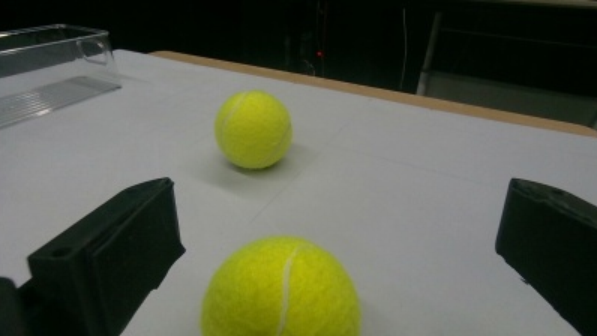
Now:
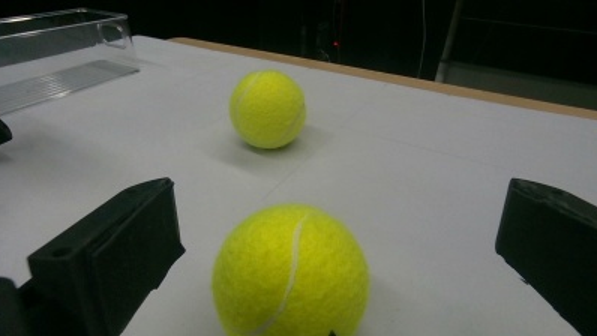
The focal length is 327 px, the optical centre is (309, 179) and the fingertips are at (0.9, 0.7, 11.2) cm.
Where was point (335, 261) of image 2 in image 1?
[326, 298]
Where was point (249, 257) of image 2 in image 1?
[239, 297]
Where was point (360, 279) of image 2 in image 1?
[351, 314]
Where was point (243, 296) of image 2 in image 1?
out of view
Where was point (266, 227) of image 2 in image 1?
[255, 264]
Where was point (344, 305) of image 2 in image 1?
out of view
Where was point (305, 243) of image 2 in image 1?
[295, 281]
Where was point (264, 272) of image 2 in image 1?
[255, 312]
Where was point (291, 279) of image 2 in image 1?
[282, 319]
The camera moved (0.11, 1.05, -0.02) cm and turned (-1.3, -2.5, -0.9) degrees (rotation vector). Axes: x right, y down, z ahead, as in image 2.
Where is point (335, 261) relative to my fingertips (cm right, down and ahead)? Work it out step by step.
Match in image 1: (326, 298)
Lens distortion: small
Corrected for the turn = (326, 298) rotated by (1.3, 2.5, 0.9) degrees = (338, 290)
Shift in y = 290 - 261 = 29 px
Pixels from centre = 290 - 179 = 111 px
Depth = (focal length * move down - pixels from centre * move ahead) / shift = (327 * 1.05 - 111 * (-0.02)) / 29 = (343.35 - (-2.22)) / 29 = 345.57 / 29 = 11.9 cm
Right of the camera = (x - centre x) * depth / focal length = (335 - 309) * 11.9 / 327 = 0.9 cm
Down from the camera = (y - centre y) * depth / focal length = (261 - 179) * 11.9 / 327 = 3.0 cm
Offset = (right, down, depth) - fingertips = (0.9, 3.0, 11.9) - (0.9, 0.7, 11.2) = (0.0, 2.3, 0.7) cm
Between the fingers? no
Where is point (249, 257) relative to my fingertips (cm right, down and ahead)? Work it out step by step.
Match in image 1: (239, 297)
Lens distortion: small
Corrected for the turn = (239, 297) rotated by (1.3, 2.5, 0.9) degrees = (253, 287)
Shift in y = 287 - 257 = 30 px
Pixels from centre = 287 - 179 = 108 px
Depth = (focal length * move down - pixels from centre * move ahead) / shift = (327 * 1.05 - 108 * (-0.02)) / 30 = (343.35 - (-2.16)) / 30 = 345.51 / 30 = 11.5 cm
Right of the camera = (x - centre x) * depth / focal length = (249 - 309) * 11.5 / 327 = -2.1 cm
Down from the camera = (y - centre y) * depth / focal length = (257 - 179) * 11.5 / 327 = 2.7 cm
Offset = (right, down, depth) - fingertips = (-2.1, 2.7, 11.5) - (0.9, 0.7, 11.2) = (-3.0, 2.0, 0.3) cm
Between the fingers? no
